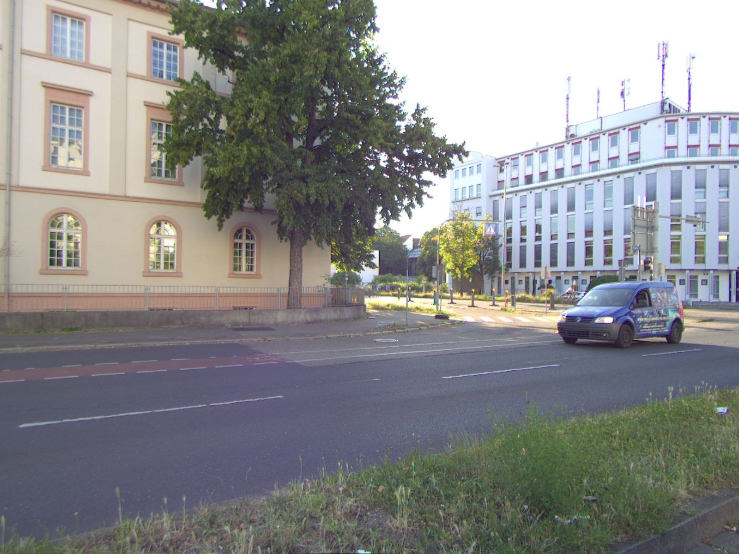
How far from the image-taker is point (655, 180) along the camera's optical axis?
2181 inches

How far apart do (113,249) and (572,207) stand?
5935 centimetres

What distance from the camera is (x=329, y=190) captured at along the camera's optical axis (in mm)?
16114

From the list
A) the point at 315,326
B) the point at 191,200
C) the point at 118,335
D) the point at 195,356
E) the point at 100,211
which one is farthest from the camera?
the point at 191,200

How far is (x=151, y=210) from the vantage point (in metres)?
18.6

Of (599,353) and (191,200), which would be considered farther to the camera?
(191,200)

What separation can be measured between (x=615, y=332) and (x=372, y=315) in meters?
11.6

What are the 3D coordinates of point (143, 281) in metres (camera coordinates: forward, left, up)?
(18.38, 9.38, -0.19)

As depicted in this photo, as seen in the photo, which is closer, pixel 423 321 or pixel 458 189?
pixel 423 321

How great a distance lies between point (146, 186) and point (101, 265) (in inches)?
142

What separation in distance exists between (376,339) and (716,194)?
2270 inches

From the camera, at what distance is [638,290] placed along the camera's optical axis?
43.9 ft

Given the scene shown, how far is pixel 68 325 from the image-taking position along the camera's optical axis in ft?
44.3

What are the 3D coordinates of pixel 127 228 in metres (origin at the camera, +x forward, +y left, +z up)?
(18.05, 9.87, 1.91)

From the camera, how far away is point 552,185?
65.2m

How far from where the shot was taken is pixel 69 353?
31.9 feet

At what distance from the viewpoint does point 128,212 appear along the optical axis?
712 inches

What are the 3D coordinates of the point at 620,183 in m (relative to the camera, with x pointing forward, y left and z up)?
(58.39, -31.14, 11.18)

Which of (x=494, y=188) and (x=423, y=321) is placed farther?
(x=494, y=188)

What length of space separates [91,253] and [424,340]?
44.0 ft

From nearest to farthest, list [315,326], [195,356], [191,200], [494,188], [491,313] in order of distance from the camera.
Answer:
1. [195,356]
2. [315,326]
3. [191,200]
4. [491,313]
5. [494,188]

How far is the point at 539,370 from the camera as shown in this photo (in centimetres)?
830

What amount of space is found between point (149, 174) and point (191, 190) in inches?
69.1
